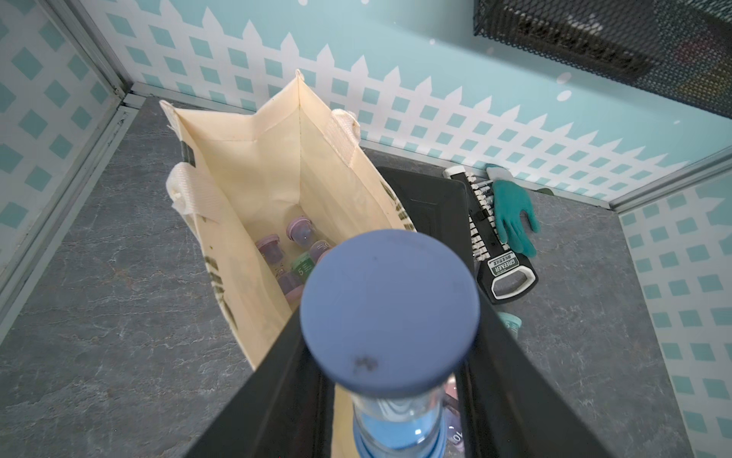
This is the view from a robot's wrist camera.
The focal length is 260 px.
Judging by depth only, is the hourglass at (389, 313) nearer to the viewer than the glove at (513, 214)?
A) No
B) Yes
B) Yes
